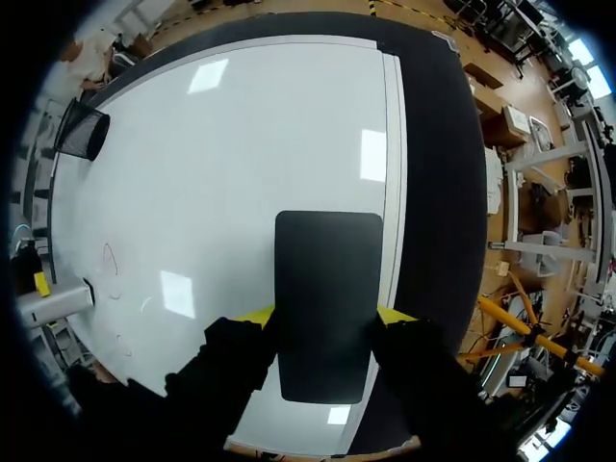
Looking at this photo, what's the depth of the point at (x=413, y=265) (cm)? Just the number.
15.6
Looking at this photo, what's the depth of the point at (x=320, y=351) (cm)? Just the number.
9.2
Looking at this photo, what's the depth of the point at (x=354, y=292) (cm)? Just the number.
9.2
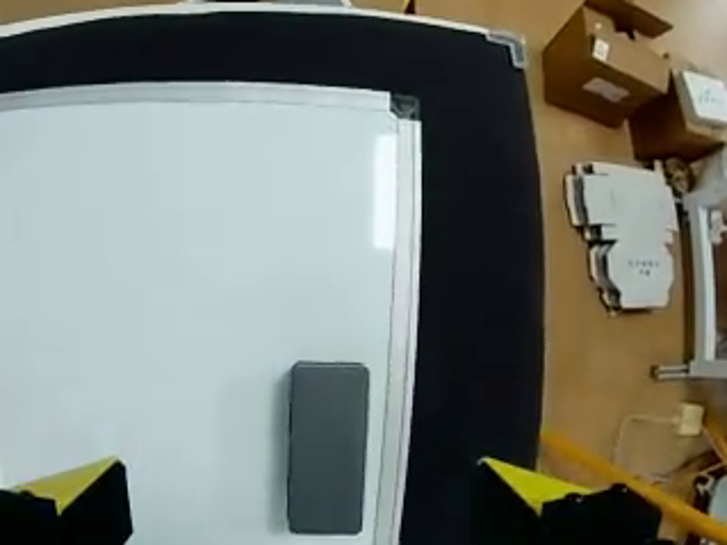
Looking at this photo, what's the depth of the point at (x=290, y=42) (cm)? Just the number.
35.7
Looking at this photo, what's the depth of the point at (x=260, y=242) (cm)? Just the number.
32.6
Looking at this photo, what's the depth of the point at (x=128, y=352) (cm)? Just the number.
30.0
